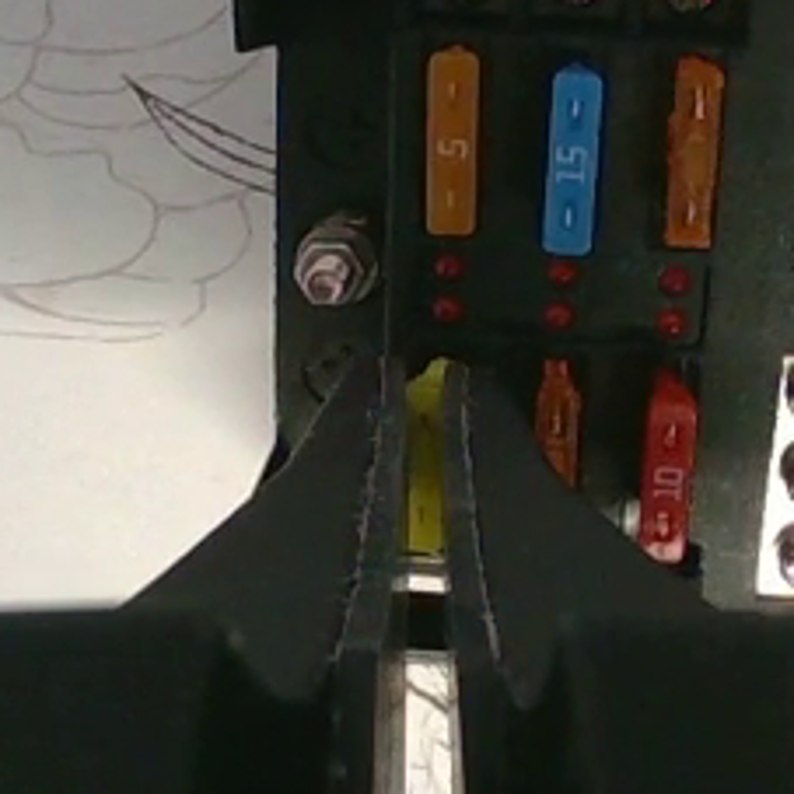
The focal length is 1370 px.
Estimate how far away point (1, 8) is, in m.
0.177
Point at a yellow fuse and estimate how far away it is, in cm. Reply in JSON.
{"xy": [456, 71], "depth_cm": 14.6}
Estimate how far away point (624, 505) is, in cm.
16.0
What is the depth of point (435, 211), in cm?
15.1
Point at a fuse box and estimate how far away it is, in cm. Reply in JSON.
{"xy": [680, 169], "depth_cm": 14.8}
